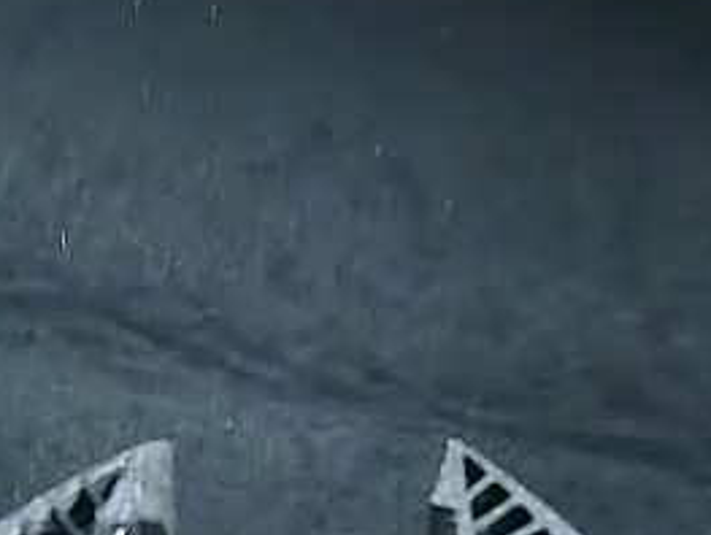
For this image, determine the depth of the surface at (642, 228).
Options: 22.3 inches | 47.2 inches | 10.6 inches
10.6 inches
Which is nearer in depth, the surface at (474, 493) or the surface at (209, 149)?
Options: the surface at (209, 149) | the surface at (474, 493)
the surface at (474, 493)
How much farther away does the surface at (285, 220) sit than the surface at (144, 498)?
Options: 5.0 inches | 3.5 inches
5.0 inches
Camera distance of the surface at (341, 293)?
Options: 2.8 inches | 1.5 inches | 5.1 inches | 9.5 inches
9.5 inches
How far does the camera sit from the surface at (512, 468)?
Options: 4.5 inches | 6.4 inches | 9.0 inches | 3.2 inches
9.0 inches
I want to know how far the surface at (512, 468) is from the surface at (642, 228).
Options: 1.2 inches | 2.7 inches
2.7 inches
